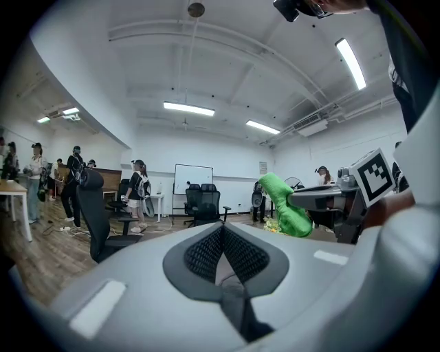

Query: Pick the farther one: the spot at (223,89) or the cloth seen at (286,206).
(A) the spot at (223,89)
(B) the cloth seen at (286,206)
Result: A
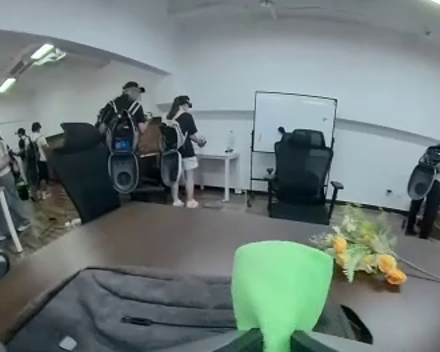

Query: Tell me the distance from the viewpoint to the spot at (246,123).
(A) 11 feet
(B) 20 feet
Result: A
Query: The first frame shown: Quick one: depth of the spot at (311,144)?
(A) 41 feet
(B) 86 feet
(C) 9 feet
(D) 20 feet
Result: C
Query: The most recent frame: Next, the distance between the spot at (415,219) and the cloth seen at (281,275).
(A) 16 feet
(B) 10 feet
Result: B
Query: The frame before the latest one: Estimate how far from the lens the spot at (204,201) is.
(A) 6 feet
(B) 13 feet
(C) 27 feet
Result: A
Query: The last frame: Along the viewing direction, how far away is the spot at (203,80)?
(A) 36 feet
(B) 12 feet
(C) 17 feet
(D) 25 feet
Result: B
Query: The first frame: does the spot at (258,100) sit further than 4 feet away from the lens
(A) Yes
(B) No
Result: A
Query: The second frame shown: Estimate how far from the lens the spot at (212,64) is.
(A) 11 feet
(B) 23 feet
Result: A
